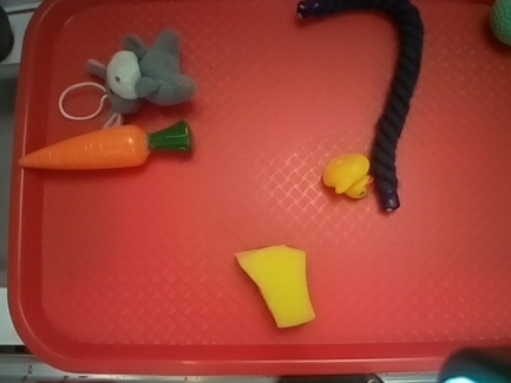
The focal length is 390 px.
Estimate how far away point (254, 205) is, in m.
0.292
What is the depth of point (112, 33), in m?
0.303
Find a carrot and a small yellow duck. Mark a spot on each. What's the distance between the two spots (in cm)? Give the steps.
Carrot: pixel (105, 147), depth: about 27.2 cm
Small yellow duck: pixel (346, 175), depth: about 27.9 cm
Difference across the image: about 17.2 cm
Depth difference = 27.9 - 27.2 = 0.7 cm
Straight-line distance = sqrt(difference across the image^2 + depth difference^2) = sqrt(17.2^2 + 0.7^2) = 17.2 cm
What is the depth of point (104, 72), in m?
0.292
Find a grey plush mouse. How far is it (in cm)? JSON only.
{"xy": [148, 71], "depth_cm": 27.6}
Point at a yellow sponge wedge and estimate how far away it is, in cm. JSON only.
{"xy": [277, 285], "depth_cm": 27.2}
